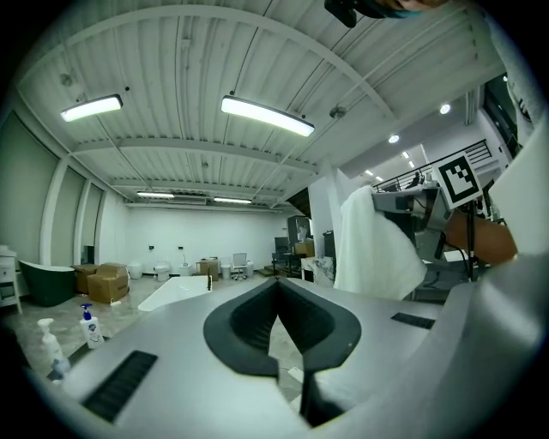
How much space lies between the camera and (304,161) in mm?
2768

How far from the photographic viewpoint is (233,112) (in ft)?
3.843

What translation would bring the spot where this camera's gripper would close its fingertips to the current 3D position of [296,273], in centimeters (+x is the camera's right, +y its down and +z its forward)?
(53.9, 142.0, 305.7)

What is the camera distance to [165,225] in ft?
12.659

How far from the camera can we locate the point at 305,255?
3.149 meters

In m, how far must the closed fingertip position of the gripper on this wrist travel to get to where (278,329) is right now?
1.886

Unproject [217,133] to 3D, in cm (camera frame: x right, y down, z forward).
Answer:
(-92.9, -133.7, 178.9)

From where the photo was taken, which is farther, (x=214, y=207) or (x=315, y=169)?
(x=214, y=207)

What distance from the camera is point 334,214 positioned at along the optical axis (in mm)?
2415

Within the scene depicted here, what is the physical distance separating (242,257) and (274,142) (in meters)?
3.430

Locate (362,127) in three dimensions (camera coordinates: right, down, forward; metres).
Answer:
(1.446, -1.475, 1.664)

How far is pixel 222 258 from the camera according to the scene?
179.71 inches

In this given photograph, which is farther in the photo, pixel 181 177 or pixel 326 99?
pixel 181 177

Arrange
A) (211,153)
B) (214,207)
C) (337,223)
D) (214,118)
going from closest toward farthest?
(214,118) → (211,153) → (337,223) → (214,207)

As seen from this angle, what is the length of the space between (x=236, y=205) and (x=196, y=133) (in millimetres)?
3478

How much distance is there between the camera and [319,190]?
3395 millimetres

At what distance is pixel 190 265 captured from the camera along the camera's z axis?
12.948 feet

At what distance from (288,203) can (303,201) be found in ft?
3.813

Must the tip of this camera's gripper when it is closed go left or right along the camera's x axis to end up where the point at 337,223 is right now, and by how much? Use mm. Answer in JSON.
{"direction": "right", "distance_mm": 1188}

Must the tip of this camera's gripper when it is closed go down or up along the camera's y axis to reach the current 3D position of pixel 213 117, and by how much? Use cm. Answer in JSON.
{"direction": "up", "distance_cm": 145.4}

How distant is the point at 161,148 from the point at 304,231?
4095 millimetres

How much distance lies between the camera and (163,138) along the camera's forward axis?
1.582 m

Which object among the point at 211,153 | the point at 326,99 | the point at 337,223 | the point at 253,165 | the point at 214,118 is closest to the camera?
the point at 326,99

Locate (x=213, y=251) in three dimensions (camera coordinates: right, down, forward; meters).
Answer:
(-2.306, 1.329, 4.485)

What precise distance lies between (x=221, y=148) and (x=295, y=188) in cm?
221.9

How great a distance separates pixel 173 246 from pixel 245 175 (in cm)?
362.4

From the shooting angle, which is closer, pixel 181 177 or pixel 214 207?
pixel 181 177
